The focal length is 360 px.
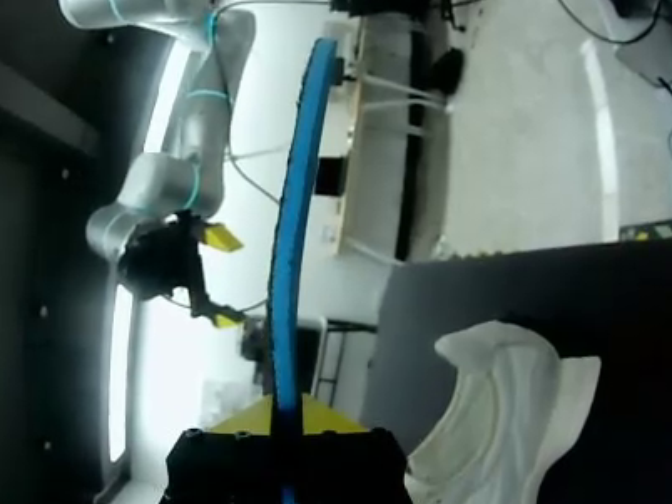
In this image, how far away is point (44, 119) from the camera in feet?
5.66

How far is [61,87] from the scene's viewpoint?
84.02 inches

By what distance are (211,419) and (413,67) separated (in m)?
4.08

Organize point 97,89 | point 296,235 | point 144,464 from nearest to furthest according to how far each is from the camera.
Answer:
point 296,235 < point 97,89 < point 144,464

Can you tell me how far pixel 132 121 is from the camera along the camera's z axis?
111.64 inches

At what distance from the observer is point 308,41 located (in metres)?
3.22

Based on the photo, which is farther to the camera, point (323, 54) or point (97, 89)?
point (97, 89)

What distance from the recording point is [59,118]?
6.227ft

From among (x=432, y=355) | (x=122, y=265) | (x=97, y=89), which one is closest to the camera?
(x=122, y=265)

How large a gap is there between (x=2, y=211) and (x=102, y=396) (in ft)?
5.99

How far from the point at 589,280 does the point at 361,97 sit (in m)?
2.76

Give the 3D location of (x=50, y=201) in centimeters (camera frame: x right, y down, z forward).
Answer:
(-252.7, -48.6, 238.8)

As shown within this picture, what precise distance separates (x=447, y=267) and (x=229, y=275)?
9.088 feet

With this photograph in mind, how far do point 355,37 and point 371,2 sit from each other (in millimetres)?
691

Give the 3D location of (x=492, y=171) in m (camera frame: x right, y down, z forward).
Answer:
(0.921, -0.465, 1.887)

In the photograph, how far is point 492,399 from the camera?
0.715ft

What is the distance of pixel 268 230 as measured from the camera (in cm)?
309.3

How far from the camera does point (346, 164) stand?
105.58 inches

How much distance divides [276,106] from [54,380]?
3.50 metres

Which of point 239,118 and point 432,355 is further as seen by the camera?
point 239,118

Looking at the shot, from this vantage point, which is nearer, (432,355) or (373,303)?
(432,355)

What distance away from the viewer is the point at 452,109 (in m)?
2.52

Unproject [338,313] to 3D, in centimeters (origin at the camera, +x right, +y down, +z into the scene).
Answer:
(2.7, 54.7, 310.4)
